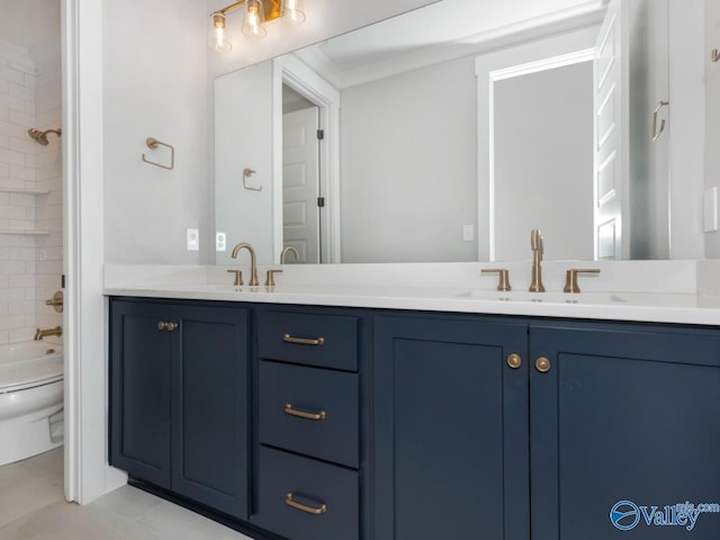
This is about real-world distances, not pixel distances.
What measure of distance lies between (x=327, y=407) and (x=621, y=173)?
1212 mm

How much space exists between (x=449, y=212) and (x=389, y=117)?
489mm

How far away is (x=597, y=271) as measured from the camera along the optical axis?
4.28 ft

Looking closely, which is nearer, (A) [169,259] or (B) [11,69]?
(A) [169,259]

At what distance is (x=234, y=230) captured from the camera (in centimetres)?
213

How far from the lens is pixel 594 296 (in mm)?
1183

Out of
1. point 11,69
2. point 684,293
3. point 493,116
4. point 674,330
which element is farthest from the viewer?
point 11,69

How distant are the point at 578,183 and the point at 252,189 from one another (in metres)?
1.50

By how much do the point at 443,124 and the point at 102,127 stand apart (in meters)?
1.44

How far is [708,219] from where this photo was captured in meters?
1.12

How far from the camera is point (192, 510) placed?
1556 mm

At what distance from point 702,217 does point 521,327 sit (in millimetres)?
743

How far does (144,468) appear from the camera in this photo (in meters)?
1.58

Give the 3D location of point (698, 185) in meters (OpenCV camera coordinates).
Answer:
(1.01, -0.25, 1.18)

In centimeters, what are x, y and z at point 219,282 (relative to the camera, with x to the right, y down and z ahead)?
(-76, 7, 212)

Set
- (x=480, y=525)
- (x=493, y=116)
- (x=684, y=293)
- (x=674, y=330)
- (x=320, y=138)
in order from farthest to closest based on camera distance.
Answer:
(x=320, y=138), (x=493, y=116), (x=684, y=293), (x=480, y=525), (x=674, y=330)

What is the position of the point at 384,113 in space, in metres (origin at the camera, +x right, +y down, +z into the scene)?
(0.10, -0.67, 1.68)

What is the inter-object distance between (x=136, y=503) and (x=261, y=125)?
5.88 feet

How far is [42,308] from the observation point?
276 cm

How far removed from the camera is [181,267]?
2023mm

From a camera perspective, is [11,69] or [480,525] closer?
[480,525]

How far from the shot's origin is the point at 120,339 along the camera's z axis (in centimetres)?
166

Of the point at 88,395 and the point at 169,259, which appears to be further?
the point at 169,259
